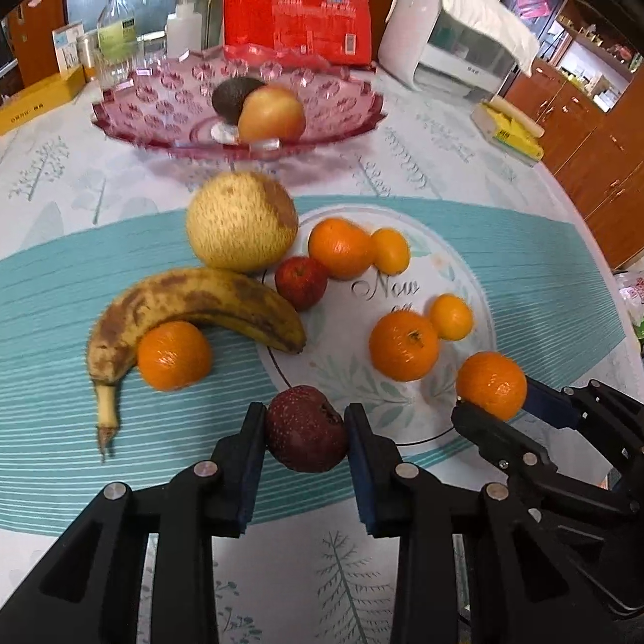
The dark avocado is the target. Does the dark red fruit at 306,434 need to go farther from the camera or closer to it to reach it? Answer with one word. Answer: Farther
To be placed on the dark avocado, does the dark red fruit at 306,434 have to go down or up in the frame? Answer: Up
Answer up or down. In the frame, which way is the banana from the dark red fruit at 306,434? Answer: Up
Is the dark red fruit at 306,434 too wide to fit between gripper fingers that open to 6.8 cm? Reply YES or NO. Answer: NO
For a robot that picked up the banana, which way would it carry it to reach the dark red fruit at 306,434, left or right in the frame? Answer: Right
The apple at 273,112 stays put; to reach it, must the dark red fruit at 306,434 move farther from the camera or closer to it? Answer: Farther
